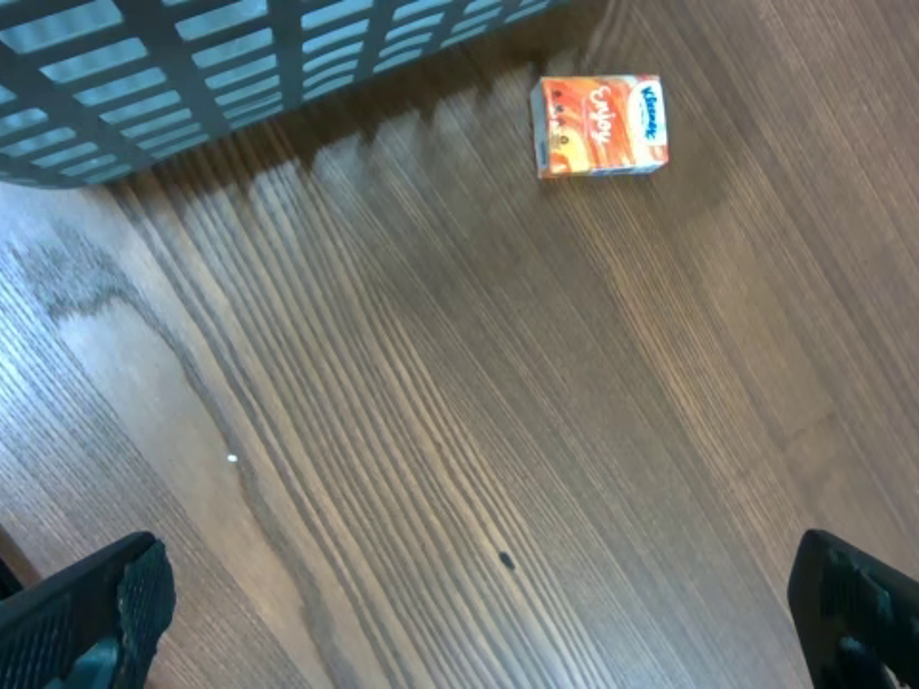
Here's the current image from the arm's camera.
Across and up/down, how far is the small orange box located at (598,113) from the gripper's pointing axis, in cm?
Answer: Right 6.5 centimetres and up 3.7 centimetres.
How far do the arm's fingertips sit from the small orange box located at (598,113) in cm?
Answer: 30.5 centimetres.
